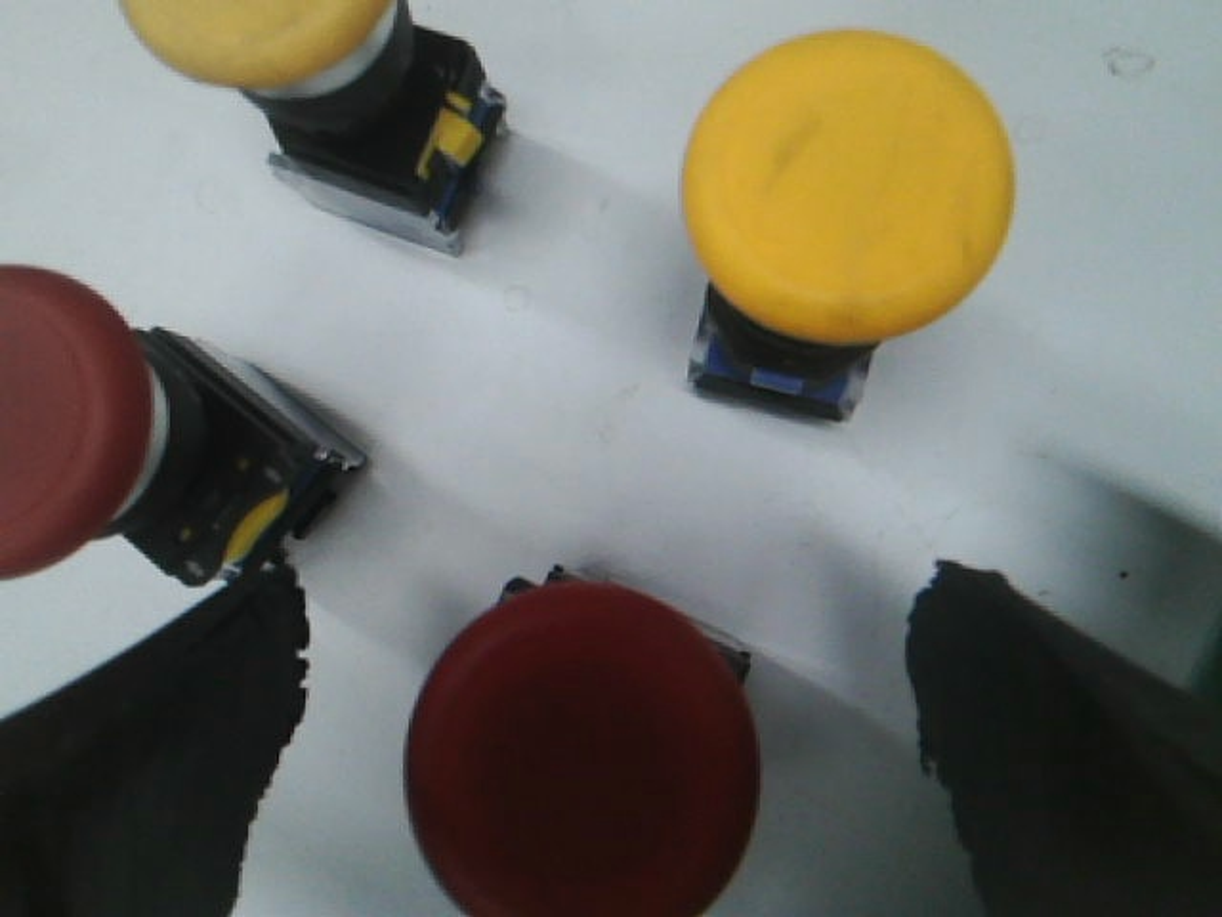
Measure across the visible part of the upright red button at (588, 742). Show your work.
Actual span ~ 3.8 cm
Edge pixels: (407, 742), (757, 742)
Span in pixels = 757 - 407 = 350 px
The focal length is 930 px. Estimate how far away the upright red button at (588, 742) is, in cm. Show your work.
Depth = focal length * actual span / span in pixels = 930 * 3.8 / 350 = 10.1 cm
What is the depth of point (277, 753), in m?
0.108
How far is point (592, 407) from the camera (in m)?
0.182
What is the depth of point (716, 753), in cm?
9.9
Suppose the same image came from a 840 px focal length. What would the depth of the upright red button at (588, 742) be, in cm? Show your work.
Depth = focal length * actual span / span in pixels = 840 * 3.8 / 350 = 9.1 cm
